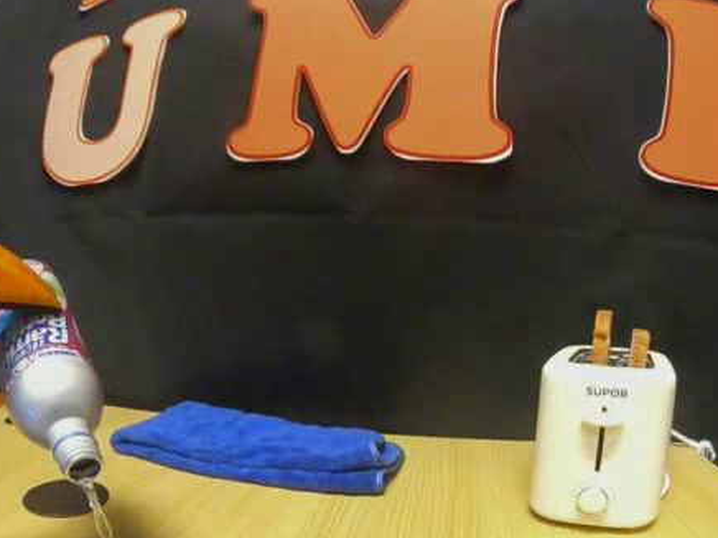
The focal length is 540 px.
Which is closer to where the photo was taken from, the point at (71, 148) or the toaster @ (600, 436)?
The toaster @ (600, 436)

